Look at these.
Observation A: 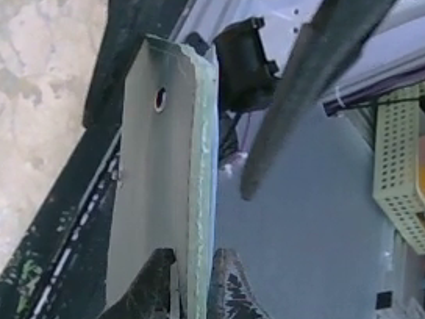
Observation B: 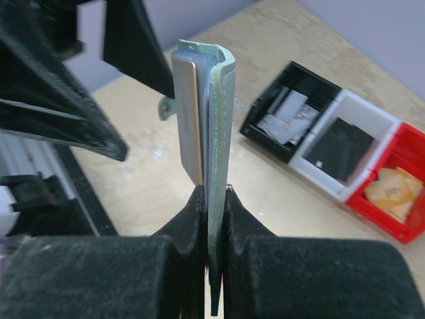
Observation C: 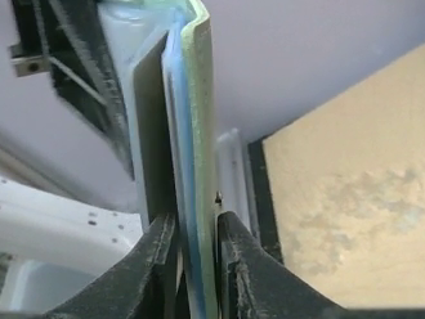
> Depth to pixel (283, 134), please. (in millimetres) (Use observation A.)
165 mm
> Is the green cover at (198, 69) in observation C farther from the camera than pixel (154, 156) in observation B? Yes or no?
no
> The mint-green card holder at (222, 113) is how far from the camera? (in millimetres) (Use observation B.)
88 mm
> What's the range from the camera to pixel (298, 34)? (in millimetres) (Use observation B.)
675 mm
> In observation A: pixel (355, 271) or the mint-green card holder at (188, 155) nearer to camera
the mint-green card holder at (188, 155)
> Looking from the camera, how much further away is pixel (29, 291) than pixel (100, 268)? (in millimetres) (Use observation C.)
458 mm
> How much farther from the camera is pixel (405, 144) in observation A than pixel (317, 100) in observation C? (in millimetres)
299 mm
